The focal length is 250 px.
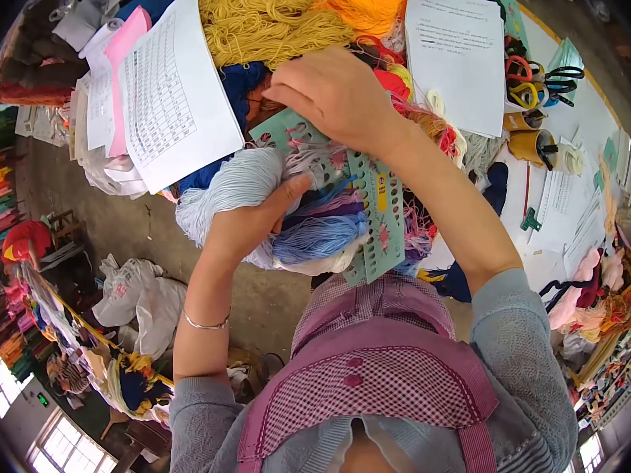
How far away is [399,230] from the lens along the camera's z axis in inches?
13.68

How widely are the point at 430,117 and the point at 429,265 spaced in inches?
15.36

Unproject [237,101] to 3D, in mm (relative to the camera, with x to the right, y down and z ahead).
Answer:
(-99, -173, 267)

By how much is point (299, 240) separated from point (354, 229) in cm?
6.8

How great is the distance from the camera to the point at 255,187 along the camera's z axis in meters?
0.217

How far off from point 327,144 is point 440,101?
30.7 cm

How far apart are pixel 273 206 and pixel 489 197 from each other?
1.808 feet

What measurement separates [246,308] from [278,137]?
1383 mm

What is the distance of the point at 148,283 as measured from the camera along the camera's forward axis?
1.279 m

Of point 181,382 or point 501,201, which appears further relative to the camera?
point 501,201

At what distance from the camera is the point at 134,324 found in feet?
4.209

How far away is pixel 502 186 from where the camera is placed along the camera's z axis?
467 mm

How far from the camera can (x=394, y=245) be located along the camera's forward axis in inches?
13.88

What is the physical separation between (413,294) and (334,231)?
316mm

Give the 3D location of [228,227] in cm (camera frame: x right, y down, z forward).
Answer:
(-8.1, -0.9, 21.8)

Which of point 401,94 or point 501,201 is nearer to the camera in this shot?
point 401,94

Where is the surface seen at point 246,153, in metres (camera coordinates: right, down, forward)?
(-0.067, -0.081, 0.224)

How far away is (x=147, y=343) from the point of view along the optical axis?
987 millimetres

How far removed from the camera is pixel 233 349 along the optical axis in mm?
1669

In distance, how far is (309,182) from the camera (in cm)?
24.6
